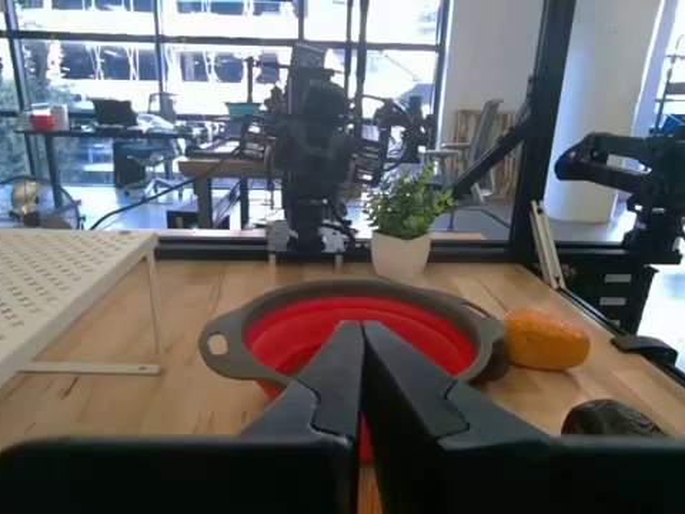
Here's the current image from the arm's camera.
**distance from camera to point (151,167)? Answer in a sentence.**
The distance from the camera to point (151,167) is 12.3 feet.

**How much more remote from the camera is point (210,23) than point (383,404)? Answer in a sentence.**
Point (210,23) sits deeper in the scene than point (383,404), by 12.7 feet.

**What depth would a depth sensor at the camera report for the bowl at (350,306)? Answer in a sentence.**
Looking through the camera, the bowl at (350,306) is about 1.4 feet away.

